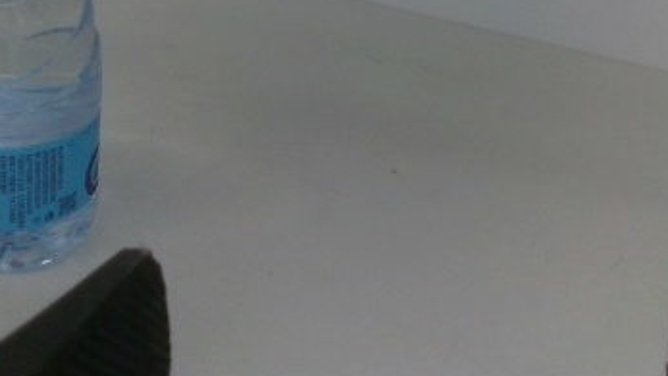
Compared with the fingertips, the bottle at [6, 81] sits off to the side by 0.14 m to the left.
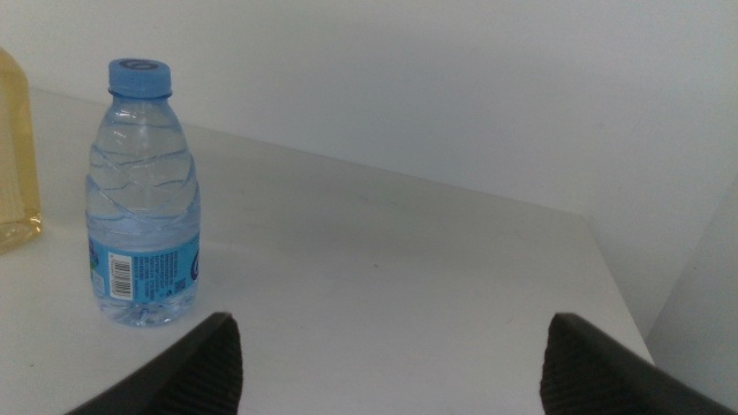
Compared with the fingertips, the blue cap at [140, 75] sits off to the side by 0.13 m to the left.
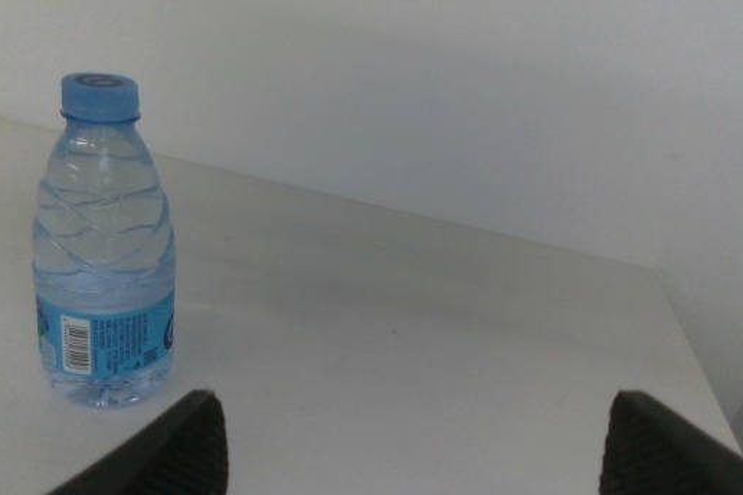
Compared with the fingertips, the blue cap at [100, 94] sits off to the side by 0.13 m to the left.
